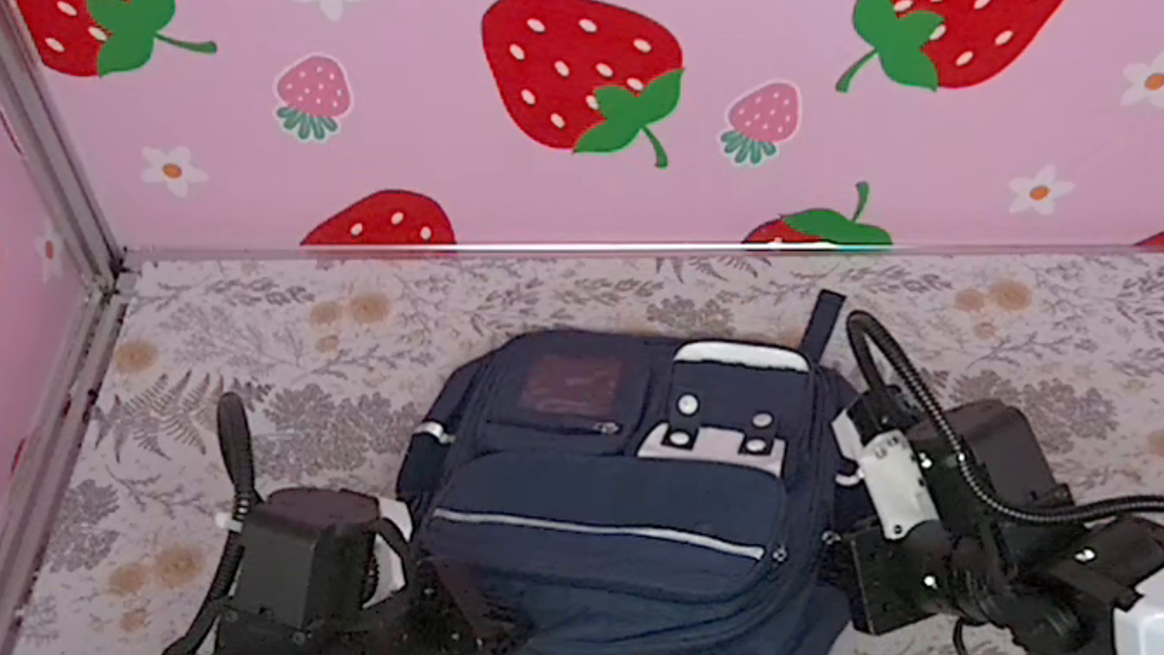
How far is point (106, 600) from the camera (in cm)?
100.4
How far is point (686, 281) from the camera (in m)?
1.23
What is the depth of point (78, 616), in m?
0.99
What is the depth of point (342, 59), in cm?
111.9
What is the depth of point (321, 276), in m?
1.24
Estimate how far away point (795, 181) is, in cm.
121.0
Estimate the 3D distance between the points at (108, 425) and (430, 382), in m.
0.28
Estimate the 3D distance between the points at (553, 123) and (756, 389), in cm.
32.8
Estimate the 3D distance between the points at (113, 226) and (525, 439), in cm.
53.8
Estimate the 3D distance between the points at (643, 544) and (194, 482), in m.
0.45
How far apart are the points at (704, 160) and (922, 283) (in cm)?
24.4
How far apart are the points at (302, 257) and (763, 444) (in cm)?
54.3
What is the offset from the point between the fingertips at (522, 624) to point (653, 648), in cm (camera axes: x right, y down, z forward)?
8.4, 1.5, -0.1
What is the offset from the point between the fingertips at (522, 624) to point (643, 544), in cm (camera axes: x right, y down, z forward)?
7.8, -4.7, 2.8
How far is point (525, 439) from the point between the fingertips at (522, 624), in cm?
22.2
